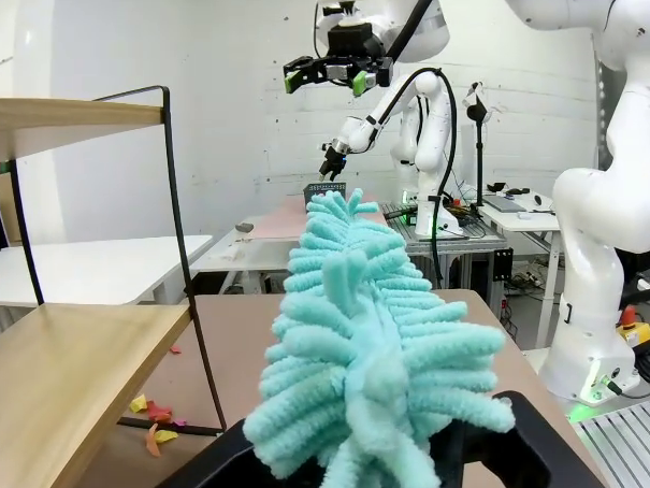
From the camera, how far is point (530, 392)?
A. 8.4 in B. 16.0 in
B. 16.0 in
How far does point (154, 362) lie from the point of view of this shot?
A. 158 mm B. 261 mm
B. 261 mm
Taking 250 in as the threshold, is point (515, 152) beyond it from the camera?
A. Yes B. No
B. No
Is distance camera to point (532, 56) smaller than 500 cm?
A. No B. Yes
B. Yes
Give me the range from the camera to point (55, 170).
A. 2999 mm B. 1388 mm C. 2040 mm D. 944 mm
B. 1388 mm
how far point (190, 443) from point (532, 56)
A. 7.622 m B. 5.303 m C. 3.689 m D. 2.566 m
C. 3.689 m
